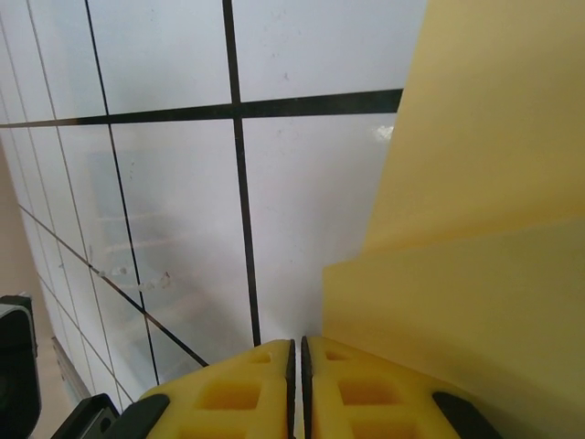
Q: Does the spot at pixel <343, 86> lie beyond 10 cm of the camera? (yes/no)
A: no
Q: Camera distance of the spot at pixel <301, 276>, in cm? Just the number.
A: 9.2
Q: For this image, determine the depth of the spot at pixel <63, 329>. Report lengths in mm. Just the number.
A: 451
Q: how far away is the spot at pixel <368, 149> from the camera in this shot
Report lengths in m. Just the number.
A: 0.069
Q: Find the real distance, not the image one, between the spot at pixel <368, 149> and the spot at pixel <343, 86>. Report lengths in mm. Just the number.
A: 13
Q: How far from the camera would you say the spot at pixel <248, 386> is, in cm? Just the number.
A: 6.9
